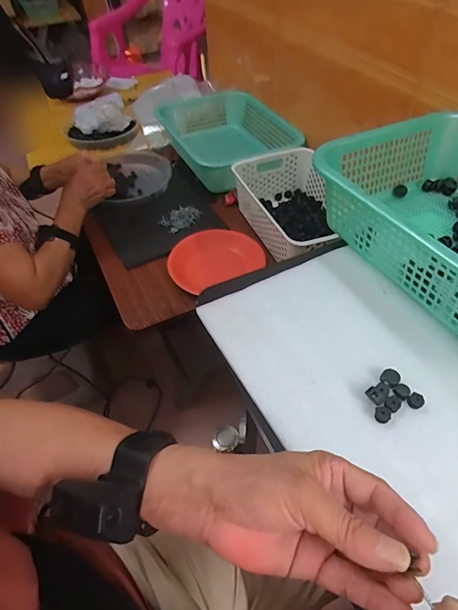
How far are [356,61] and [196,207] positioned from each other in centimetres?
92.1

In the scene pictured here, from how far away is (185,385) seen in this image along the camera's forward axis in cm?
117.3

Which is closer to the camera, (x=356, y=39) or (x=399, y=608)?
(x=399, y=608)

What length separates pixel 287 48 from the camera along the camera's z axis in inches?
50.03

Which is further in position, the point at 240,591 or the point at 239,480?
the point at 240,591

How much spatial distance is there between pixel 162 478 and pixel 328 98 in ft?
5.014

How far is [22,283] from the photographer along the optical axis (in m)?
0.714

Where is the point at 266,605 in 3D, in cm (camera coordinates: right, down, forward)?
(4.1, 32.8, 41.4)

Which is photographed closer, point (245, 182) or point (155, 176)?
point (245, 182)

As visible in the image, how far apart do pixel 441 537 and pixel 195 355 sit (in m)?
0.891

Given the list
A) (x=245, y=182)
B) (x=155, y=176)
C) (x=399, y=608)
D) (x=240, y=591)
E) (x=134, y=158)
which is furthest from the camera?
(x=134, y=158)

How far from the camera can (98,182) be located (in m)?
0.788

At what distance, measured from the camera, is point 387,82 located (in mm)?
1406

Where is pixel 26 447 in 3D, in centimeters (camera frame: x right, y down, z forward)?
(-16.4, 11.5, 30.8)

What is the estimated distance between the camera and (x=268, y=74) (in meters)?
1.310

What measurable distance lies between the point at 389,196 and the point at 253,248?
0.915 ft

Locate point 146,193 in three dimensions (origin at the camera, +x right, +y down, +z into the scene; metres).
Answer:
(-0.207, -0.282, 0.956)

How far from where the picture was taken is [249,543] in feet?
0.802

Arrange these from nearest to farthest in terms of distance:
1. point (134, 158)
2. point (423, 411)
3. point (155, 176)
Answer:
point (423, 411)
point (155, 176)
point (134, 158)

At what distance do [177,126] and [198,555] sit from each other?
1.137 metres

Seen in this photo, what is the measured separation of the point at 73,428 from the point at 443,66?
0.725m

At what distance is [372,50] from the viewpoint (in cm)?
132.5

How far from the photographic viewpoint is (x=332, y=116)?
149.2 centimetres
